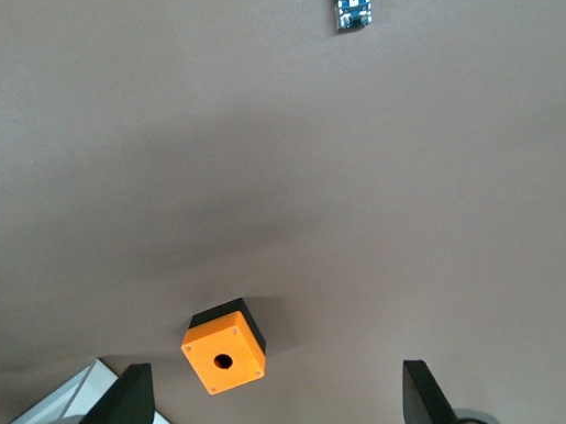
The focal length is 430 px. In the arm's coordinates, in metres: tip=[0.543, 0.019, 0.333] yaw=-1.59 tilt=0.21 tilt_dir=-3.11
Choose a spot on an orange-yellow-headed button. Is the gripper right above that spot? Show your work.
Orange-yellow-headed button: at (223, 345)
Where the gripper would land: (289, 172)
Error right in the image ~ -0.079 m
Error up in the image ~ -0.189 m
Image right, in the arm's axes = (cos(yaw), sin(yaw)) = (cos(-1.59), sin(-1.59)) = (-0.019, -1.000)
Image up, in the arm's axes = (-sin(yaw), cos(yaw)) = (1.000, -0.019)
Move = error right * image right + error up * image up = -0.079 * (-0.019, -1.000) + (-0.189) * (1.000, -0.019) = (-0.187, 0.083) m
Goal = tip + move = (0.543, 0.019) + (-0.187, 0.083) = (0.356, 0.102) m
Length of the move = sqrt((-0.187)**2 + 0.083**2) = 0.205 m
Lined up (within 0.02 m)? 0.205 >= 0.02, so no
